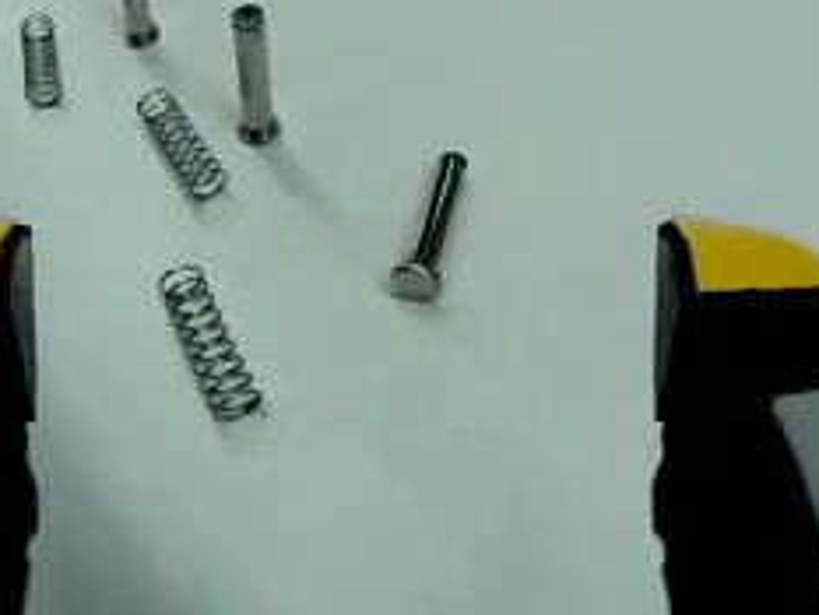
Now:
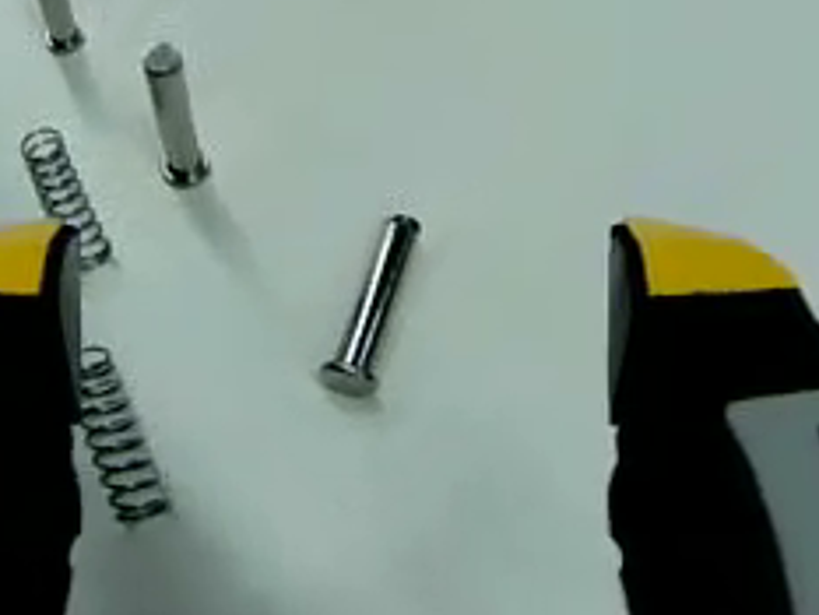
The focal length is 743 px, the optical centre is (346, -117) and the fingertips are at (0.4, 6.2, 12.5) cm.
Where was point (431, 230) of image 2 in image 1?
[476, 167]
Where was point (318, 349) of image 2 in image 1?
[387, 258]
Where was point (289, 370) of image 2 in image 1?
[362, 280]
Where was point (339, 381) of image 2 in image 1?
[407, 285]
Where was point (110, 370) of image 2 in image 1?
[204, 290]
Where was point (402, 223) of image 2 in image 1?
[453, 158]
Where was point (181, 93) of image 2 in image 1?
[265, 47]
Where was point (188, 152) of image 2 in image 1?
[262, 114]
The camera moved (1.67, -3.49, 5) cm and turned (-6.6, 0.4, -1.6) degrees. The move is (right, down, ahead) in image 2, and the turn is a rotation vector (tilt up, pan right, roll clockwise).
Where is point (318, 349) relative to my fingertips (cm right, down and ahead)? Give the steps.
Same point in image 1: (387, 258)
Lens distortion: too large to triangulate
Depth ≈ 18.4 cm
Right of the camera ≈ -0.8 cm
Down from the camera ≈ 13.4 cm
Offset = (right, down, depth) - fingertips = (-0.8, 13.4, 18.4) - (0.4, 6.2, 12.5) = (-1.2, 7.2, 5.9) cm
Between the fingers? no
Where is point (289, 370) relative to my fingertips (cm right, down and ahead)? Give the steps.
Same point in image 1: (362, 280)
Lens distortion: too large to triangulate
Depth ≈ 17.8 cm
Right of the camera ≈ -1.6 cm
Down from the camera ≈ 13.8 cm
Offset = (right, down, depth) - fingertips = (-1.6, 13.8, 17.8) - (0.4, 6.2, 12.5) = (-2.0, 7.6, 5.3) cm
Between the fingers? no
